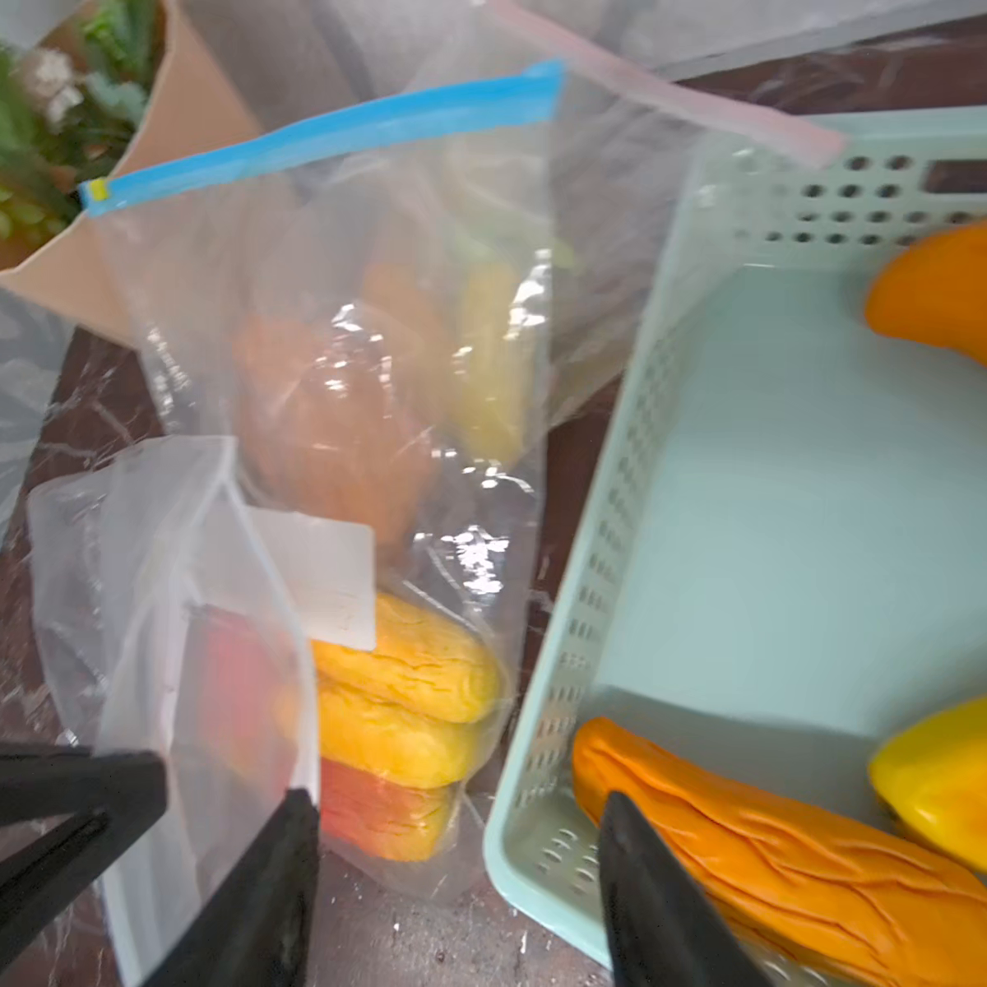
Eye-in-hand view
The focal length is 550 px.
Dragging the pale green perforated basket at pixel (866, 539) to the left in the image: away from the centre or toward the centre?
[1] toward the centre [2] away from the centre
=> 1
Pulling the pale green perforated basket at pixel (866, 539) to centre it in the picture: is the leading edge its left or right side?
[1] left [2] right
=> 1
